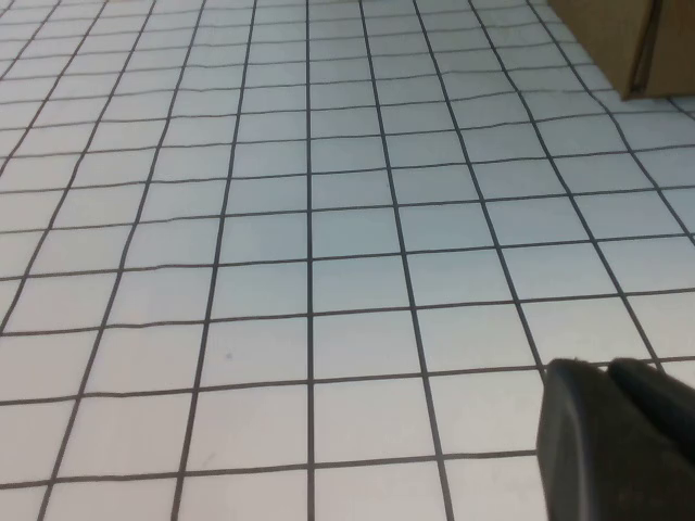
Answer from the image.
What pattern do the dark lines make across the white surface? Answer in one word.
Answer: Grid
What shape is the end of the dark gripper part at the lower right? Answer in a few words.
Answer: Rounded at the tip
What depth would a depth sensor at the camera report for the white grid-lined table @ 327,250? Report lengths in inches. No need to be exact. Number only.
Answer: 14
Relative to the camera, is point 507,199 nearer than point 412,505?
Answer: No.
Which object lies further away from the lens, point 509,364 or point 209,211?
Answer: point 209,211
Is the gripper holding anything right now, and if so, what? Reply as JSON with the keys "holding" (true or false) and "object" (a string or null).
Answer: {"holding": false, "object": null}
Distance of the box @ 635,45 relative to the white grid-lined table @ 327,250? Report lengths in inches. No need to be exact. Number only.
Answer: 10
